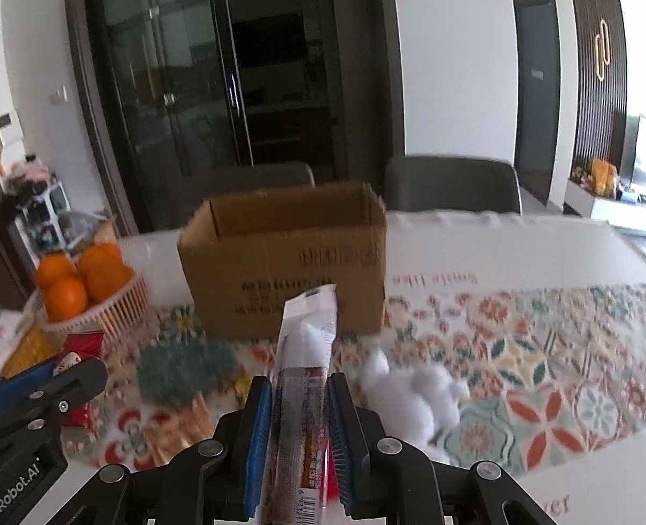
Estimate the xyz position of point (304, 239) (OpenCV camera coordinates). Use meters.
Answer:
(-0.019, -0.024, 0.336)

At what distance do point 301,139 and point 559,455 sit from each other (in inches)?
72.35

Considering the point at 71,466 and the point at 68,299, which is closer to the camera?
the point at 71,466

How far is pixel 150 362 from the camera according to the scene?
1.142 ft

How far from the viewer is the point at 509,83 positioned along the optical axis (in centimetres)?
122.4

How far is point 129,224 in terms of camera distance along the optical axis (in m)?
1.67

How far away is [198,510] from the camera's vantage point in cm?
5.1

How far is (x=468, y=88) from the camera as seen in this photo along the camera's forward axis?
1265mm

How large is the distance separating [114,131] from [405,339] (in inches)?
70.69

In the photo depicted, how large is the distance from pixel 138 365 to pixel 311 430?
33.9cm

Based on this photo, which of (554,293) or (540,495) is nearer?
(540,495)

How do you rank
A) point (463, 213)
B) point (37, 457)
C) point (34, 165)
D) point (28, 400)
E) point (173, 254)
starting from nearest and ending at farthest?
point (37, 457)
point (28, 400)
point (173, 254)
point (463, 213)
point (34, 165)

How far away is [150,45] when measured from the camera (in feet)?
4.00

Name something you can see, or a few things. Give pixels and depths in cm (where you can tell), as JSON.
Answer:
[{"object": "long clear snack packet", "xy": [302, 411]}, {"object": "flowery mat", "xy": [559, 357], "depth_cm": 34.6}, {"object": "bench", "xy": [613, 439]}]

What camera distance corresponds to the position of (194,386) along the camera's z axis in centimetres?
32.9

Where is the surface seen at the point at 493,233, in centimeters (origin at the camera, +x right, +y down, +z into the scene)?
(36.3, -7.0, 63.6)

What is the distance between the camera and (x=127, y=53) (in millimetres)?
1223

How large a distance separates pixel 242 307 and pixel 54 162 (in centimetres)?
188.7
